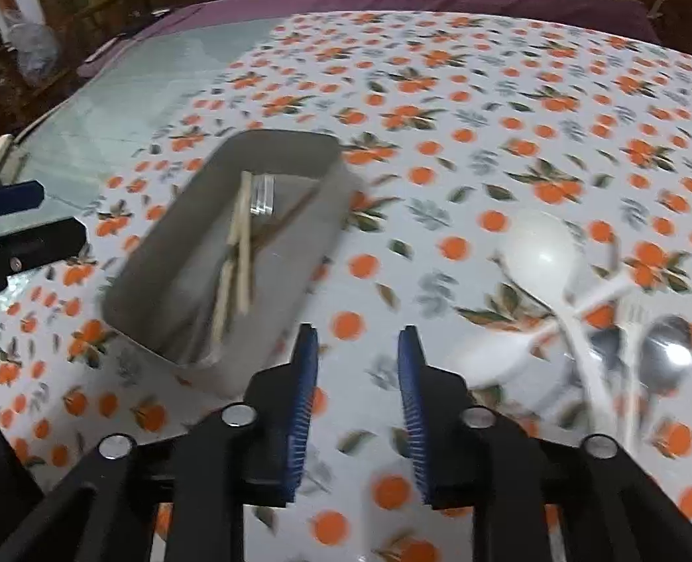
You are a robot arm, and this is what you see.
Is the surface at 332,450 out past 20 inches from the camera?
no
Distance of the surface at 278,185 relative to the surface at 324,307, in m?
roughly 0.140 meters
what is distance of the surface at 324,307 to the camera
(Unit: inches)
roughly 11.3 inches
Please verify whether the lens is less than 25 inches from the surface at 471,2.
no
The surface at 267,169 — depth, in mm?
roughly 372 millimeters
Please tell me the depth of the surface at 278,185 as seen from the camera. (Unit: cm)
roughly 36.6 centimeters
